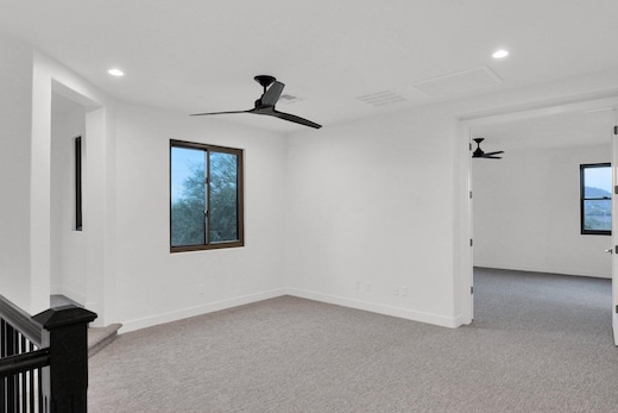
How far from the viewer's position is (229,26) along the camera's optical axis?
2.91m

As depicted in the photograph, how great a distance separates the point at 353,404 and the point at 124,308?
3117mm

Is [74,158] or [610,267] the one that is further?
[610,267]

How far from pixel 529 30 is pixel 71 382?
3.29 meters

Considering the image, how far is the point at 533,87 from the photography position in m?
4.04

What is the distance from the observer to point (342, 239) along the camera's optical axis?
5897mm

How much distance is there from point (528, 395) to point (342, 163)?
12.4ft

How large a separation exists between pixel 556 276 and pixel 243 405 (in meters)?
7.33

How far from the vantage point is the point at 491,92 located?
4.29m

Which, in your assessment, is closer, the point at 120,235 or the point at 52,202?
the point at 120,235

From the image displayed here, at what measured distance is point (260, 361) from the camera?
377 centimetres

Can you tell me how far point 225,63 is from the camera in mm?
3615

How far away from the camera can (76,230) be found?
5.75 meters

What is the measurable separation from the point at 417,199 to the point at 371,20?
2.72 metres

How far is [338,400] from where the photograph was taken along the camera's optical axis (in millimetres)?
2949

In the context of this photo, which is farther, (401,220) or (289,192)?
(289,192)

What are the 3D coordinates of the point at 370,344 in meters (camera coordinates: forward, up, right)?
(4.15, -1.41, 0.63)

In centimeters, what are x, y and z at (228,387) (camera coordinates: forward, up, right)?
(324, -141, -62)

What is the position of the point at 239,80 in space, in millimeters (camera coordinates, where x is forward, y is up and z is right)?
(4056, 1233, -673)

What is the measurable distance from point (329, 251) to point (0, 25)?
14.4 ft

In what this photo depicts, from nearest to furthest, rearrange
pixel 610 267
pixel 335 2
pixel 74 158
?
pixel 335 2 < pixel 74 158 < pixel 610 267

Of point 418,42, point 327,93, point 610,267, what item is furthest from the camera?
point 610,267

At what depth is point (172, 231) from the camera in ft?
18.3
